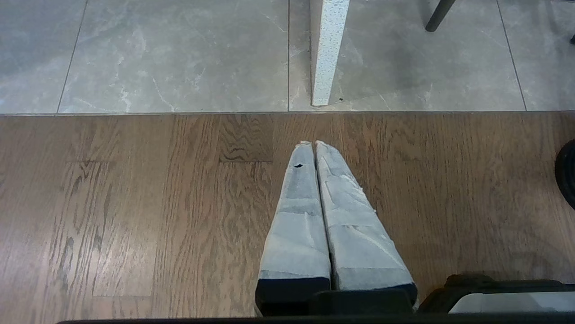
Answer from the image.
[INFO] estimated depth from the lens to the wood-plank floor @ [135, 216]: 69 cm
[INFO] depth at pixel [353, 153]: 73 cm
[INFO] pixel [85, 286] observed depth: 65 cm
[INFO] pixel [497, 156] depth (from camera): 72 cm
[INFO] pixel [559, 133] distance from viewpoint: 73 cm
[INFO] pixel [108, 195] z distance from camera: 70 cm
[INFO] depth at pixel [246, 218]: 68 cm
